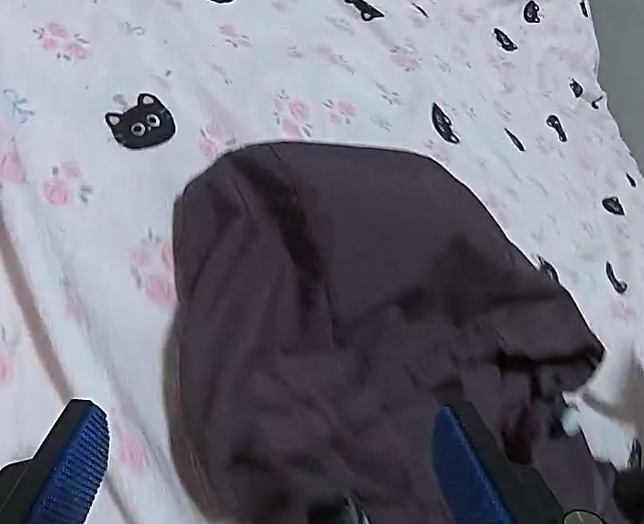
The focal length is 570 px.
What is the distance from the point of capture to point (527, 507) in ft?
0.255

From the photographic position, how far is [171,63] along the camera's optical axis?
10.50 inches

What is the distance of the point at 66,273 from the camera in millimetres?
179

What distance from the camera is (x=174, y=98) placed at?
25.4 cm

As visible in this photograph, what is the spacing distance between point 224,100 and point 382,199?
0.105 m

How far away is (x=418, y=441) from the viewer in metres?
0.211

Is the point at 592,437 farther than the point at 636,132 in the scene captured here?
No

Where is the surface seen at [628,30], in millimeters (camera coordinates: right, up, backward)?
(1000, 730, -1520)

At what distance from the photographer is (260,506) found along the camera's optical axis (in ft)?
0.540

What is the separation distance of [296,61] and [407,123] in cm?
8.5

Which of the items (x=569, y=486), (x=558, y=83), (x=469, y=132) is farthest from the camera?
(x=558, y=83)

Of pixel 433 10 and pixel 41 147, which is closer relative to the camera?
pixel 41 147

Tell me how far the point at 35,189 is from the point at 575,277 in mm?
381

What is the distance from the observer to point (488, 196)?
389 mm

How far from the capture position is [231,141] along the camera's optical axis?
0.262 m

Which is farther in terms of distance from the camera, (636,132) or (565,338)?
(636,132)

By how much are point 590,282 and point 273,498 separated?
1.171 ft

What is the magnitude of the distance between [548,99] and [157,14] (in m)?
0.477

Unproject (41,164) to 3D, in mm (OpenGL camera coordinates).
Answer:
(-106, 38, -194)

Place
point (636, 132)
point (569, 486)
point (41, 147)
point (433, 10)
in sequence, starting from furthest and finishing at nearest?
point (636, 132), point (433, 10), point (569, 486), point (41, 147)

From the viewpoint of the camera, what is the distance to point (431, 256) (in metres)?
0.229

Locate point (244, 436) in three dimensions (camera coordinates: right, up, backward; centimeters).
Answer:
(-2.3, -5.4, -16.8)

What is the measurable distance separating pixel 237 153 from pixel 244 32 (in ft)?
0.465
